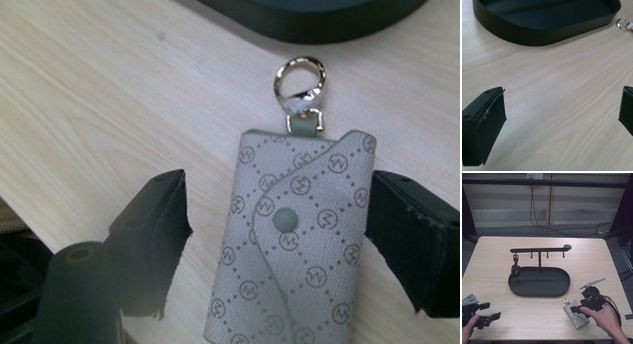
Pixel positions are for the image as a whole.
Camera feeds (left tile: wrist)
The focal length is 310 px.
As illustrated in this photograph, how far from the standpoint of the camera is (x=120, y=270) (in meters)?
0.070

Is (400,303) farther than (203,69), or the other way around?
(203,69)

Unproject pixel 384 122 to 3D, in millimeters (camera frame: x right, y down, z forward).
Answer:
(78, -25, 153)

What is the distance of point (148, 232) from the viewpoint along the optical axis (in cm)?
7.2

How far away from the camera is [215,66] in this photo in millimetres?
187

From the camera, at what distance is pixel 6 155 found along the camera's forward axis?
0.746 feet

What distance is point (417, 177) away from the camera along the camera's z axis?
144 mm

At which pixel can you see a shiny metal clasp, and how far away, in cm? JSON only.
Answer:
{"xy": [298, 81], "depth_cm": 17.0}

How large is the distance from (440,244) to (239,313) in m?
0.097

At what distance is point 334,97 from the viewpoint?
163mm

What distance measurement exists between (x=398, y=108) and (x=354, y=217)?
0.065 meters

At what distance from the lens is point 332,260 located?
12.6cm

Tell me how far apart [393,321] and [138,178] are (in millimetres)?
154

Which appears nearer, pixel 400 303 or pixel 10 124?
pixel 400 303

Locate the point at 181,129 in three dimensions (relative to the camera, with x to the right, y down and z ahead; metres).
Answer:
(-0.028, -0.025, 0.188)

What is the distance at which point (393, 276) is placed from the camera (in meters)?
0.141

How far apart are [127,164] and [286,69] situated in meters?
0.110

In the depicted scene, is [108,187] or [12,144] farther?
[12,144]
